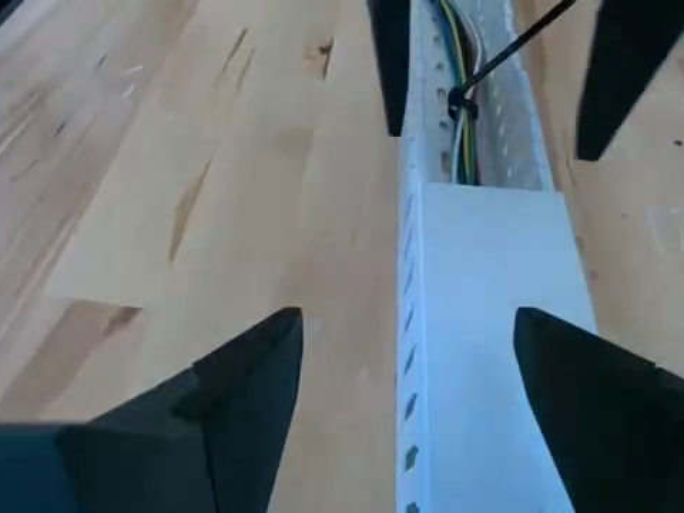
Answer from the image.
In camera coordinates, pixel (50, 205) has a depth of 197 millimeters.
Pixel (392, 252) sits 193 millimeters from the camera.
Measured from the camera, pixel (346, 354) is 167 millimeters away.
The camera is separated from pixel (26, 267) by 181 millimeters.
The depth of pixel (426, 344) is 120 millimeters.
